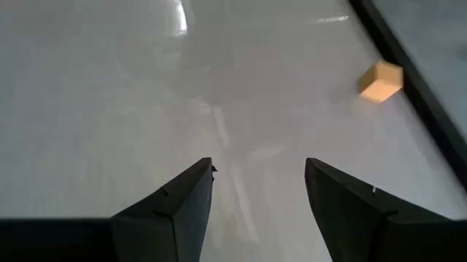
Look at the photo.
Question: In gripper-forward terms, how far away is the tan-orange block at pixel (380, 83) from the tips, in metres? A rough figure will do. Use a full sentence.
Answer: In the pointing direction, the distance still to close between the jaws and the tan-orange block at pixel (380, 83) is 0.17 m.

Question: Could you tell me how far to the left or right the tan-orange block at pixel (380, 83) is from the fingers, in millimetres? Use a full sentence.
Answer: Lining my fingers up with the tan-orange block at pixel (380, 83) takes a sideways move of 155 mm to the right.

